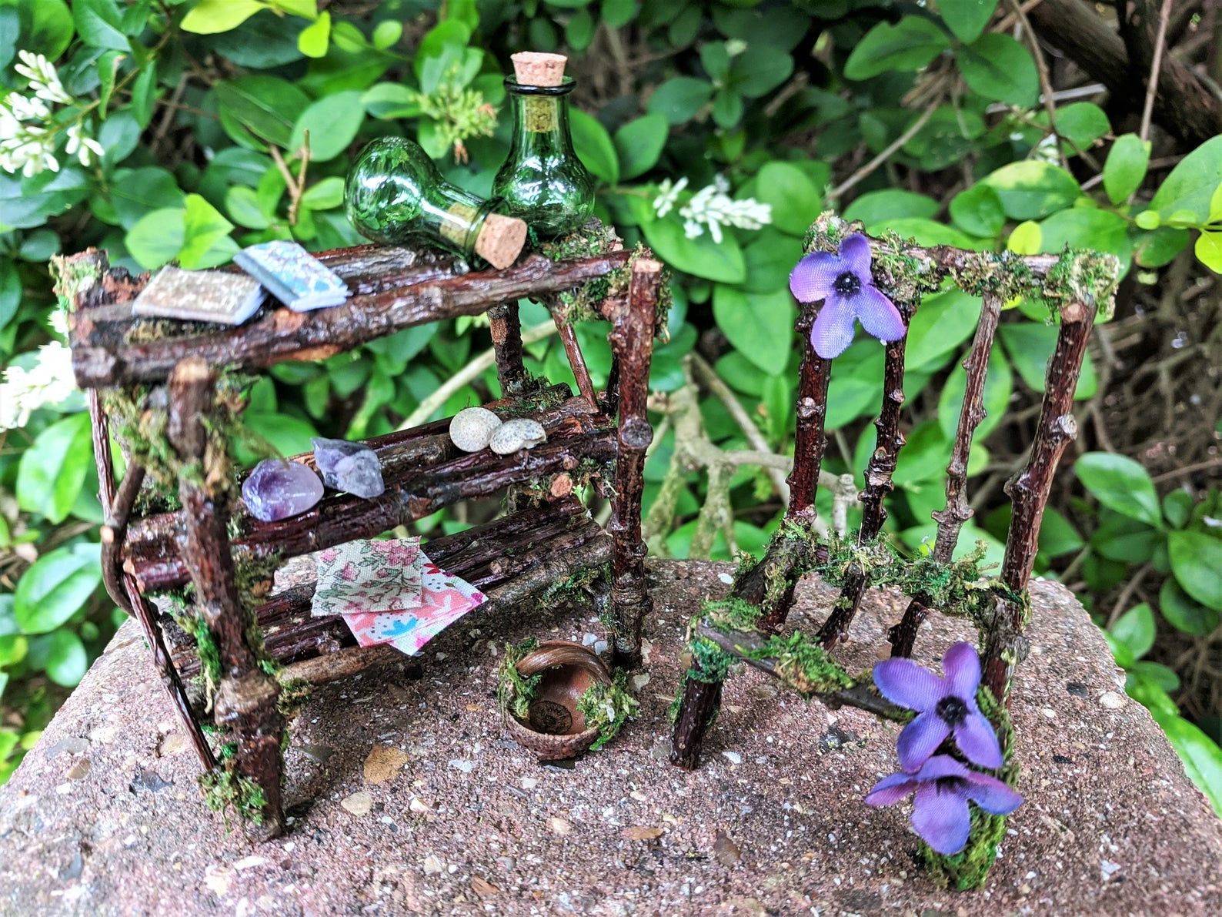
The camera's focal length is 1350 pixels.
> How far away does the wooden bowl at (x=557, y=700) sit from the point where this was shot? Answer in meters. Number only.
0.355
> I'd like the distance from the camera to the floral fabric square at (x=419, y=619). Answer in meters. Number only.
0.341
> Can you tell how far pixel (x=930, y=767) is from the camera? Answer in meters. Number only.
0.289
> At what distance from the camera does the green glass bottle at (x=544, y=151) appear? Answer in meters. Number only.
0.328
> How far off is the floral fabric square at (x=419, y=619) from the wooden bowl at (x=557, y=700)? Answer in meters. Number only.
0.044
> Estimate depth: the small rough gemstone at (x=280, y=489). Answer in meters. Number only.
0.308
